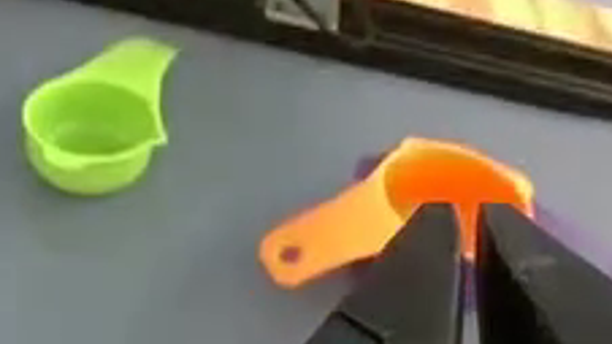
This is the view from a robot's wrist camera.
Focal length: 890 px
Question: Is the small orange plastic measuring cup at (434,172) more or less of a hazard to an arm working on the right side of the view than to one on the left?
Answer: More.

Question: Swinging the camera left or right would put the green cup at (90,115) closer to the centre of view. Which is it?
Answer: Left.

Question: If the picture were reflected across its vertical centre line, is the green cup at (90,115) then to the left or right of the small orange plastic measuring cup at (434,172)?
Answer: Right.

